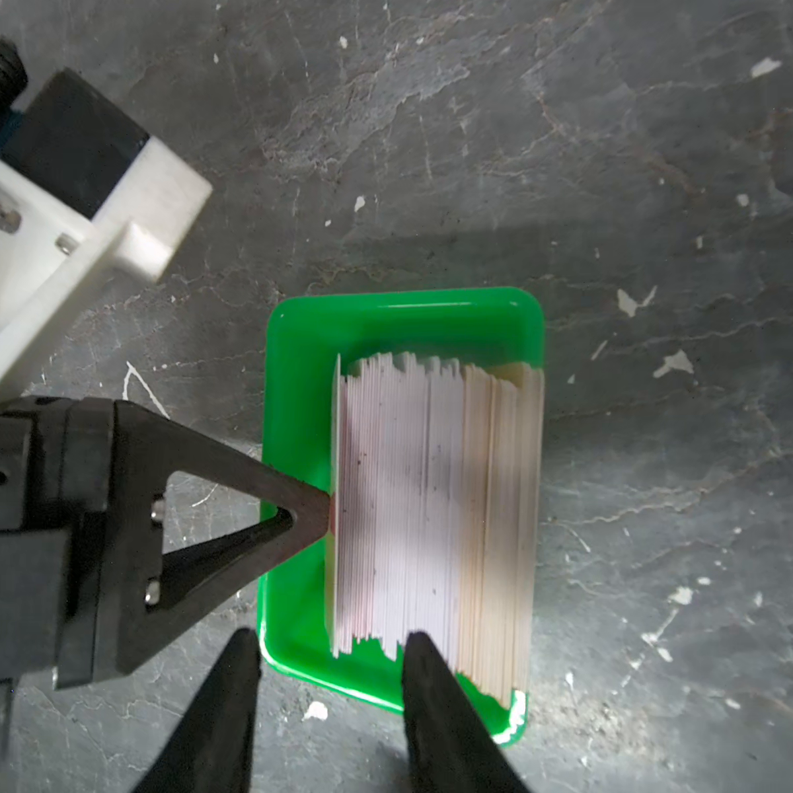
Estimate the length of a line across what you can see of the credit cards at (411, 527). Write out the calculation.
True size ≈ 6.2 cm
Edges: (330, 524), (536, 533)
Apparent size = √((536 − 330)² + (533 − 524)²) = 206 px
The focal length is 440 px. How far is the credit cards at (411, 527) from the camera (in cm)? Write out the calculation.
Distance = focal length × true size ÷ apparent size = 440 × 6.2 ÷ 206 = 13.2 cm
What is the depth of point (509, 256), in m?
0.17
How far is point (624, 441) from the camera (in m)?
0.16
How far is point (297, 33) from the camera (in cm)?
21.1
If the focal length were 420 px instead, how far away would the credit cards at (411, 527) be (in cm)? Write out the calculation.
Distance = focal length × true size ÷ apparent size = 420 × 6.2 ÷ 206 = 12.6 cm
